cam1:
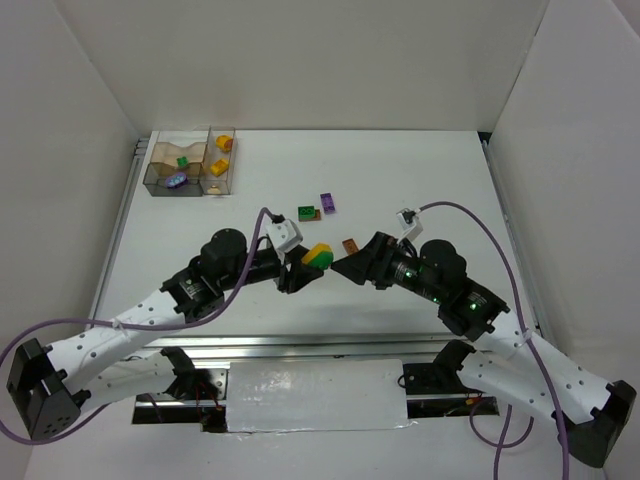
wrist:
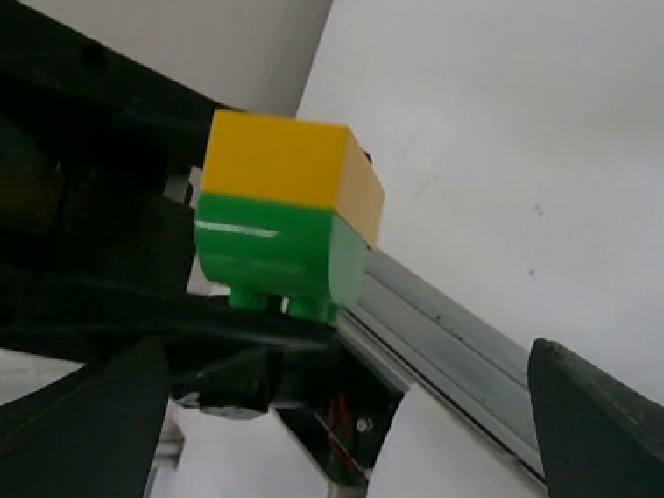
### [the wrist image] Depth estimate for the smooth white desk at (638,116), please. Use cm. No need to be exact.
39

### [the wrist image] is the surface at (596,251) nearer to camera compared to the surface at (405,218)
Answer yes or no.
yes

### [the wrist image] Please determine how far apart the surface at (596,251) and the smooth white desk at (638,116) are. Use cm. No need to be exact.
8

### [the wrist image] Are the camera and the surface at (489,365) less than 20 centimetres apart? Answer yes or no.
no

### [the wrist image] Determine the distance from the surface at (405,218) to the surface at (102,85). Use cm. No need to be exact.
39

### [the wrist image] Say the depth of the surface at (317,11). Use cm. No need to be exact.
79

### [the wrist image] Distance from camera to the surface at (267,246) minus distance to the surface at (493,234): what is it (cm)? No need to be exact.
-31

